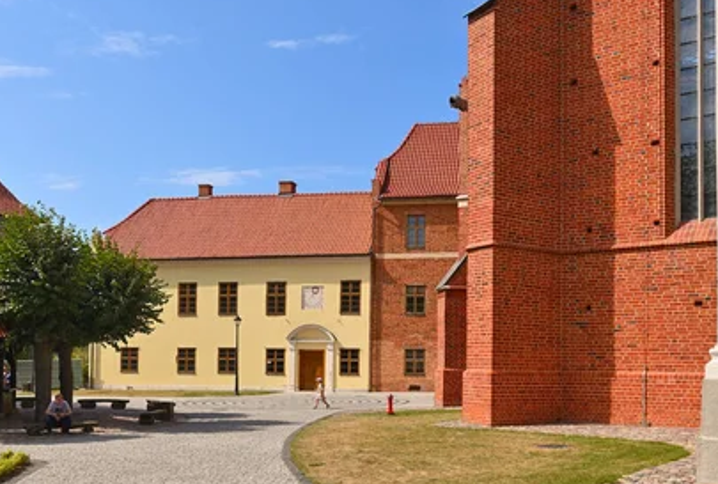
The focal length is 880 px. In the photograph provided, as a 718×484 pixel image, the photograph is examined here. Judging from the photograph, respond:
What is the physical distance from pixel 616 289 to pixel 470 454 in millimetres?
6664

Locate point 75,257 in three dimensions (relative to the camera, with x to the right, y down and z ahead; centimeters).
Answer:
(-695, 40, 2181)

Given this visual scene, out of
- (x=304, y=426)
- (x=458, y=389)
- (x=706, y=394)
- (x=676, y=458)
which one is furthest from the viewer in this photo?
(x=458, y=389)

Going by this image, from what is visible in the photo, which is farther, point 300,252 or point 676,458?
point 300,252

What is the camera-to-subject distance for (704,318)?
56.4 feet

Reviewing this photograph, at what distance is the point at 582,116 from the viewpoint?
1946cm

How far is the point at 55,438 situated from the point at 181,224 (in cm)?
3016

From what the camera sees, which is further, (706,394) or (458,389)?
(458,389)

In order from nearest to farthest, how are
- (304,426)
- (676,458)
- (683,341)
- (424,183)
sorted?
1. (676,458)
2. (683,341)
3. (304,426)
4. (424,183)

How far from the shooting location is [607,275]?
18.7 metres

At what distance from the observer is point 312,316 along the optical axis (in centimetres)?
4300

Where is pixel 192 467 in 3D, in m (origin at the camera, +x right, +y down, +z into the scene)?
(-2.53, 3.42, 13.31)

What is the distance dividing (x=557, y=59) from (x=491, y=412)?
26.5 feet

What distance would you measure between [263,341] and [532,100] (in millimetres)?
27168

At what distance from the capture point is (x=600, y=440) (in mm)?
15181

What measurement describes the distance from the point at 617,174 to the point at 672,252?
7.07 ft

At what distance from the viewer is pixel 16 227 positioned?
862 inches

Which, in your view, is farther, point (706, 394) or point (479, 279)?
point (479, 279)

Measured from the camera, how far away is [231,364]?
145 feet

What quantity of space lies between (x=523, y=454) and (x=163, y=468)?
18.0 feet

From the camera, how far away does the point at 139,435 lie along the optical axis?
62.9 feet

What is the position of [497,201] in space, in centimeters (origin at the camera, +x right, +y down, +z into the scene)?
(295, -87, 1863)

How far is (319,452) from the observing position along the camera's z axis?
14742mm
